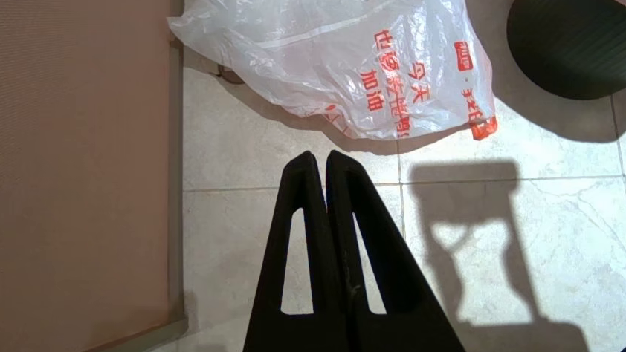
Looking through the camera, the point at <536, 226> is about 0.677 meters away.
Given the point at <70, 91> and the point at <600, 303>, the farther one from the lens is the point at <600, 303>.
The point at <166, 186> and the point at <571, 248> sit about 0.541 meters from each other.
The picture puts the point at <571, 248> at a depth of 0.673 meters.
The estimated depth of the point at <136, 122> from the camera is 0.518 meters.
